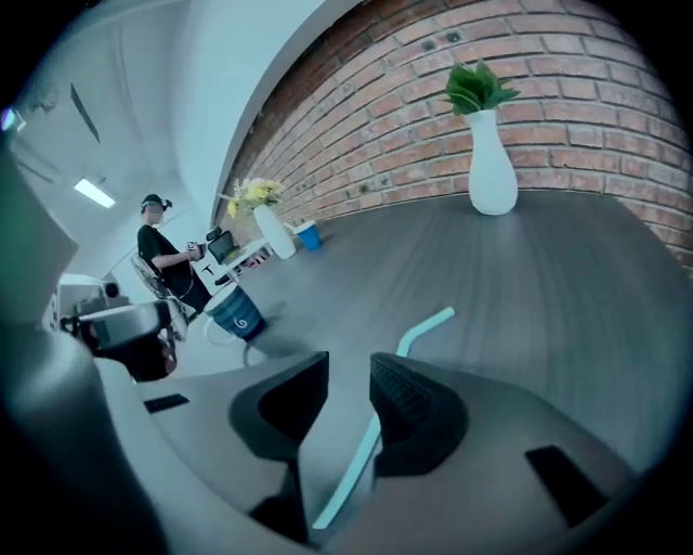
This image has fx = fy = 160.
Estimate the camera's range to point (x=368, y=166).
526 millimeters.
Could you tell me how far apart point (x=329, y=257) and point (x=417, y=188) really are?
375 millimeters.
Tell me how far into the scene point (x=417, y=188) sits, measured from the camera.
480 millimeters.
Tell me: point (x=260, y=183) or point (x=287, y=143), which is nearer the camera?
Point (x=260, y=183).
Tell me: point (x=422, y=322) or point (x=459, y=142), which is nearer the camera?
Point (x=422, y=322).
Point (x=368, y=166) to point (x=260, y=183), how far?
382 millimeters.
